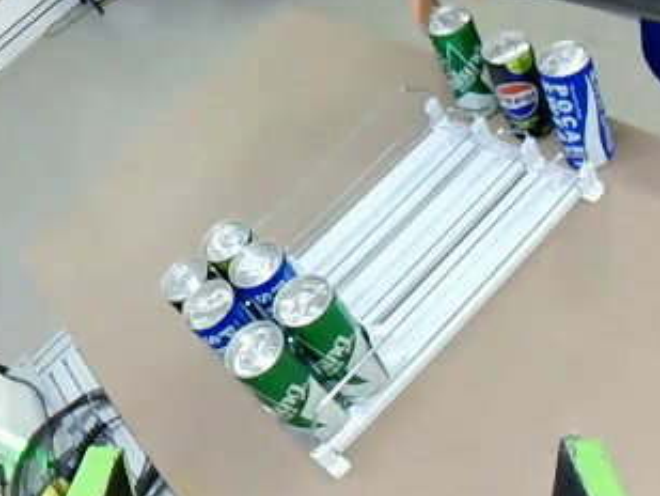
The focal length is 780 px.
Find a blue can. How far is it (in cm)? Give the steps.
Pixel: (216, 313)
Endpoints: (197, 334), (236, 294)
Size in the image = √((236 - 197)² + (334 - 294)²) = 56 px
Physical size ≈ 4.8 cm
Depth = focal length · physical size / size in the image = 780 · 4.8 / 56 = 66.9 cm
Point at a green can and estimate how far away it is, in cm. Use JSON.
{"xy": [453, 33], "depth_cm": 80.1}
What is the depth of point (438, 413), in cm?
66.5
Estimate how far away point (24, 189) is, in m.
3.078
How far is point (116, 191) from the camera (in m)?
1.111
